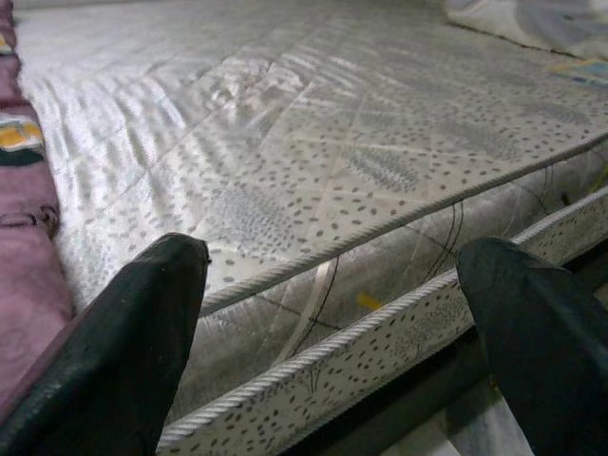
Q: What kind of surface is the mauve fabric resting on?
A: It is resting on a pale quilted mattress with a speckled pattern.
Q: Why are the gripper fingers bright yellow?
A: They aren't yellow; the gripper fingers are dark, close to black.
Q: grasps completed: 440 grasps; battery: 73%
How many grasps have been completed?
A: 440 grasps
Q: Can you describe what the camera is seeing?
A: The view is filled by a pale, shiny quilted mattress with a dark speckled pattern and corded edging. A mauve patterned fabric lies along the left side, and a whitish fabric item sits at the top right. Two dark gripper fingers reach in from the bottom of the view.
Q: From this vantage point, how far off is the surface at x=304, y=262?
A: 0.300 m
